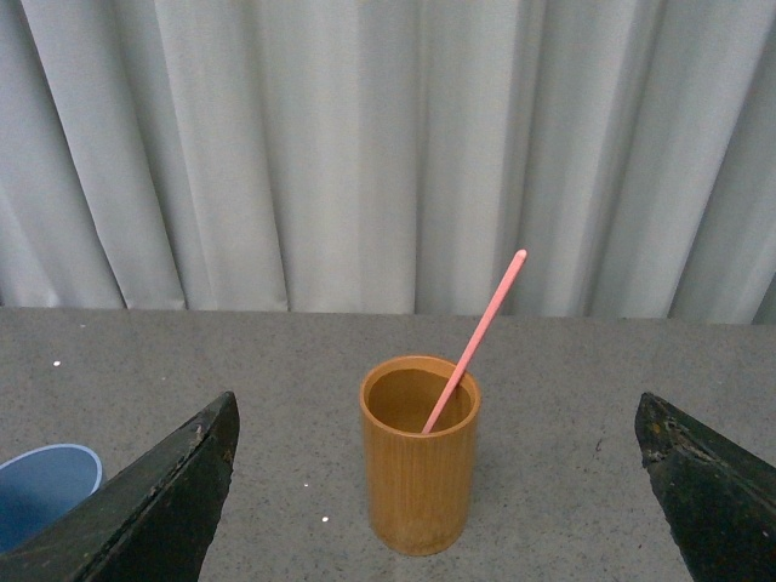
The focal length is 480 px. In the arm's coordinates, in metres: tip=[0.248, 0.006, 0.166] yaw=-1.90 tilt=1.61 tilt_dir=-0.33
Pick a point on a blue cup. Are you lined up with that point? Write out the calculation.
Blue cup: pixel (39, 479)
Spot straight below the gripper: below the picture
Gap right in the picture: about -0.229 m
Gap up in the picture: about 0.130 m
Picture right, in the arm's axes = (cos(yaw), sin(yaw)) = (cos(-1.90), sin(-1.90)) = (-0.323, -0.946)
Picture up, in the arm's axes = (-sin(yaw), cos(yaw)) = (0.946, -0.323)
Move = gap right * picture right + gap up * picture up = -0.229 * (-0.323, -0.946) + 0.130 * (0.946, -0.323) = (0.197, 0.175) m
New position = tip + move = (0.248, 0.006) + (0.197, 0.175) = (0.445, 0.181) m
Length of the move = sqrt(0.197^2 + 0.175^2) = 0.264 m
Lined up (within 0.02 m)? 0.264 >= 0.02, so no
